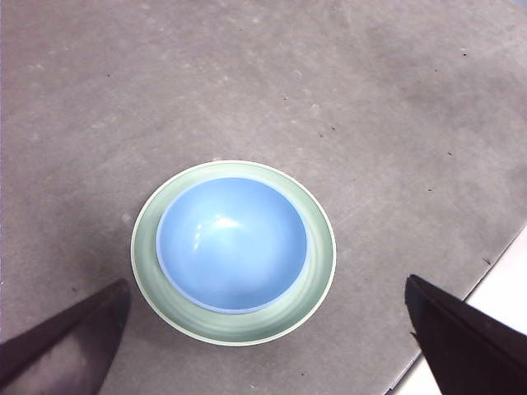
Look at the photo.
Q1. Approach-axis distance from fingertips to the green plate located at x=268, y=324, please.
A1. 18.3cm

Q2. In the wrist cam, what up/down offset separates the end effector's pointing axis from the green plate located at x=268, y=324?
A2. down: 16.4cm

Q3. Estimate depth: the blue bowl located at x=231, y=239.
A3. 39.1cm

